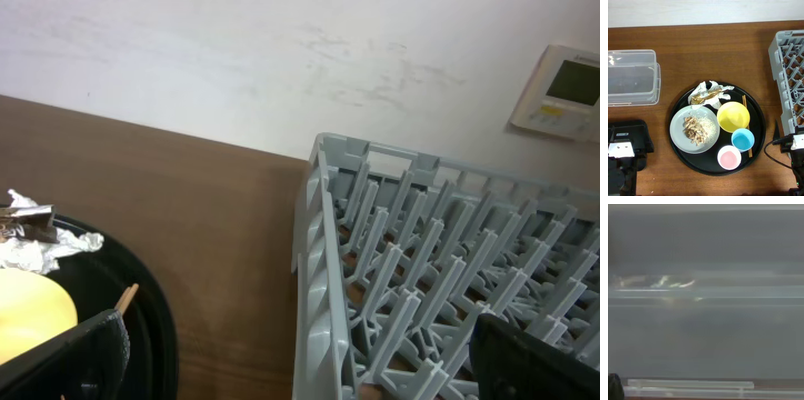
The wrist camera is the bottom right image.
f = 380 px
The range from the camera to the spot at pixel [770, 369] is 0.314 m.
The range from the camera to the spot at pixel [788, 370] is 0.310 m.
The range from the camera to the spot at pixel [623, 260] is 0.501 m.
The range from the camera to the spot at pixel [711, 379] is 0.330 m.
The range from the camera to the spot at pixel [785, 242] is 0.426 m.
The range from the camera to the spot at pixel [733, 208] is 0.416 m.
